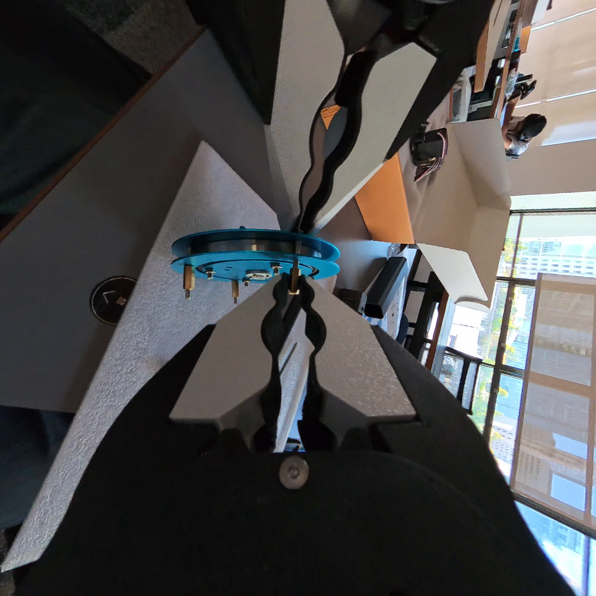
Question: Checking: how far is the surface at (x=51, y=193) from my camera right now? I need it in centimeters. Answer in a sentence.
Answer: From where the picture was taken, the surface at (x=51, y=193) is about 13.9cm away.

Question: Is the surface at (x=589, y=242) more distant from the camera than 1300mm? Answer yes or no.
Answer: yes

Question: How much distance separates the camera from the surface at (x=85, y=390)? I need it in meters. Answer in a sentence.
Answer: Relative to the camera, the surface at (x=85, y=390) sits at a depth of 0.167m.

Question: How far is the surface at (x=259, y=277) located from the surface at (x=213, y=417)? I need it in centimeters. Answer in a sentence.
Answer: The actual distance between the surface at (x=259, y=277) and the surface at (x=213, y=417) is close to 12.9cm.

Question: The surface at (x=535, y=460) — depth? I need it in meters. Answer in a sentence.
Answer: The distance from the camera to the surface at (x=535, y=460) is 2.464m.

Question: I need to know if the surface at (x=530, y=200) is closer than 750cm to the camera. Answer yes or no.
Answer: yes

